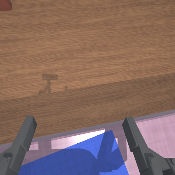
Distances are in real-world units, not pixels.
distance between the spot at (x=62, y=2) and the spot at (x=139, y=45): 88.6 cm.
distance between the spot at (x=150, y=41) and the spot at (x=1, y=99): 147.5 cm.
distance between the spot at (x=137, y=43) and the spot at (x=133, y=89): 47.6 cm.
depth diff the spot at (x=62, y=2) - the spot at (x=1, y=99): 25.1 cm.
viewer distance to the spot at (x=137, y=43): 110.0 cm.
